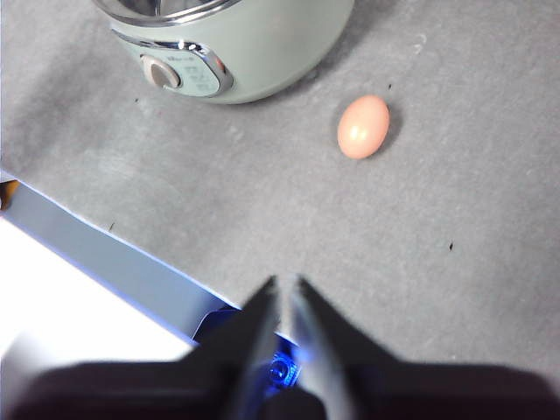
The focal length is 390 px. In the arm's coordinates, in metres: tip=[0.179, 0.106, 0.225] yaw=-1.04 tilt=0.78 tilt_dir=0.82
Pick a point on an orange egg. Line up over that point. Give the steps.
Orange egg: pixel (364, 122)
Going straight down, the gripper lands at: (353, 331)
Offset right in the image ≈ 0.021 m
Offset up in the image ≈ 0.171 m
Image right, in the arm's axes = (cos(yaw), sin(yaw)) = (cos(-1.04), sin(-1.04)) = (0.506, -0.862)
Image up, in the arm's axes = (-sin(yaw), cos(yaw)) = (0.862, 0.506)
Move = offset right × image right + offset up × image up = 0.021 × (0.506, -0.862) + 0.171 × (0.862, 0.506) = (0.158, 0.068) m
Target = tip + move = (0.179, 0.106) + (0.158, 0.068) = (0.337, 0.174) m
Length of the move = √(0.158² + 0.068²) = 0.172 m
Already lined up (within 0.02 m)? 0.172 ≥ 0.02, so no
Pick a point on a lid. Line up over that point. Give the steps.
Lid: pixel (129, 15)
Going straight down, the gripper lands at: (353, 331)
Offset right in the image ≈ -0.162 m
Offset up in the image ≈ 0.244 m
Image right, in the arm's axes = (cos(yaw), sin(yaw)) = (cos(-1.04), sin(-1.04)) = (0.506, -0.862)
Image up, in the arm's axes = (-sin(yaw), cos(yaw)) = (0.862, 0.506)
Move = offset right × image right + offset up × image up = -0.162 × (0.506, -0.862) + 0.244 × (0.862, 0.506) = (0.128, 0.263) m
Target = tip + move = (0.179, 0.106) + (0.128, 0.263) = (0.307, 0.369) m
Length of the move = √(0.128² + 0.263²) = 0.292 m
Already lined up (within 0.02 m)? 0.292 ≥ 0.02, so no
